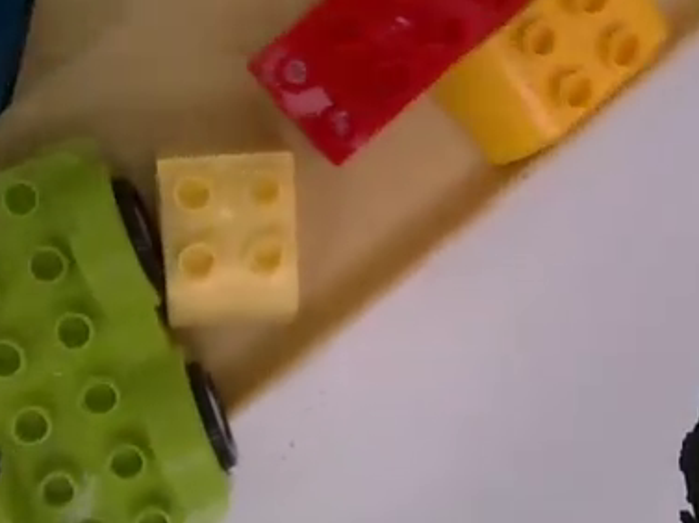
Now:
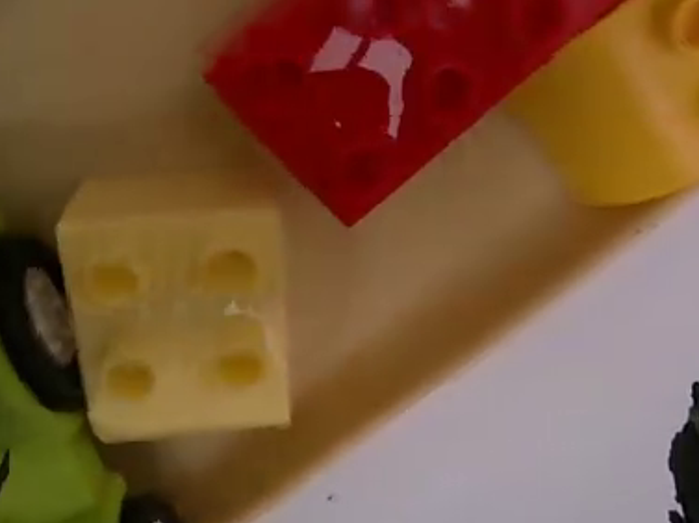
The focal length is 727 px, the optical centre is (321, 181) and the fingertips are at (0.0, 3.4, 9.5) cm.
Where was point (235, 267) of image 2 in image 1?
[264, 191]
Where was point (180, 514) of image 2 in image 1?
[217, 392]
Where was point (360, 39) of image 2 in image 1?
[345, 47]
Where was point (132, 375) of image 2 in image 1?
[198, 261]
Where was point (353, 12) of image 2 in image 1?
[340, 32]
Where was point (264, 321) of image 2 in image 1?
[282, 227]
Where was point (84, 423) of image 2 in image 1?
[162, 301]
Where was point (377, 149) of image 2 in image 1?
[354, 114]
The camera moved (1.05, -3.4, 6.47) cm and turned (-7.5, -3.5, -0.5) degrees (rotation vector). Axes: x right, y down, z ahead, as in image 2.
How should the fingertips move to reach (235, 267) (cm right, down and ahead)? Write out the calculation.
Match in image 1: (264, 191)
Lens distortion: small
Without the rotation = (264, 191) rotated by (7.5, 3.5, 0.5) degrees = (309, 95)
Disparity in y = 95 - 267 = -172 px
Pixels from centre = 95 - 181 = -86 px
Depth = (focal length × move down - pixels from centre × move ahead) / disparity = (727 × (-3.4) - (-86) × 6.47) / (-172) = (-2471.8 - (-556.42)) / (-172) = -1915.38 / (-172) = 11.1 cm
Right of the camera = (x - centre x) × depth / focal length = (235 - 321) × 11.1 / 727 = -1.3 cm
Down from the camera = (y - centre y) × depth / focal length = (267 - 181) × 11.1 / 727 = 1.3 cm
From the fingertips = (right, down, depth) - fingertips = (-1.3, 1.3, 11.1) - (0.0, 3.4, 9.5) = (-1.3, -2.1, 1.6) cm
Would the fingertips close on that exact spot? no
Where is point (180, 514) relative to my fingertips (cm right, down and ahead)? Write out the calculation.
Match in image 1: (217, 392)
Lens distortion: small
Without the rotation = (217, 392) rotated by (7.5, 3.5, 0.5) degrees = (263, 290)
Disparity in y = 290 - 514 = -224 px
Pixels from centre = 290 - 181 = 109 px
Depth = (focal length × move down - pixels from centre × move ahead) / disparity = (727 × (-3.4) - 109 × 6.47) / (-224) = (-2471.8 - 705.23) / (-224) = -3177.03 / (-224) = 14.2 cm
Right of the camera = (x - centre x) × depth / focal length = (180 - 321) × 14.2 / 727 = -2.8 cm
Down from the camera = (y - centre y) × depth / focal length = (514 - 181) × 14.2 / 727 = 6.5 cm
From the fingertips = (right, down, depth) - fingertips = (-2.8, 6.5, 14.2) - (0.0, 3.4, 9.5) = (-2.8, 3.1, 4.7) cm
Would the fingertips close on that exact spot? no
